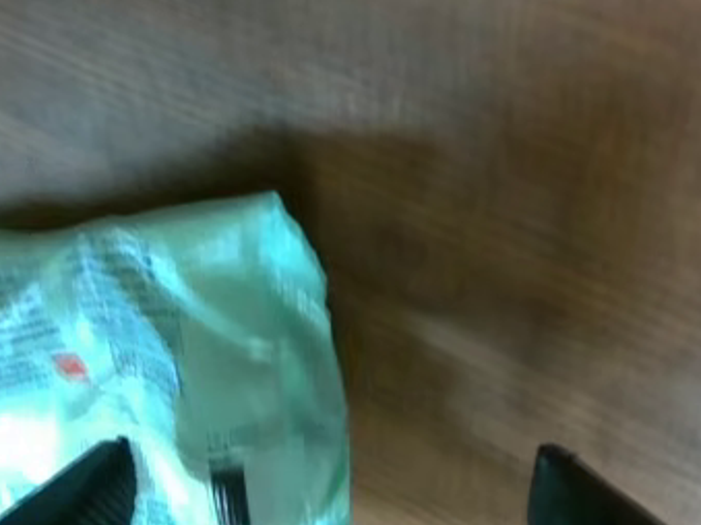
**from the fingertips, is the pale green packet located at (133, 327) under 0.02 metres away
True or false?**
false

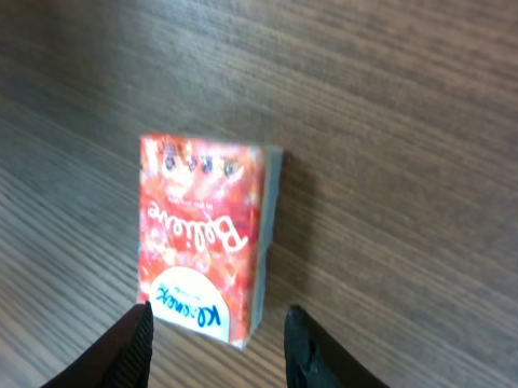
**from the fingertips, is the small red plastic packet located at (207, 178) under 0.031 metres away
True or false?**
false

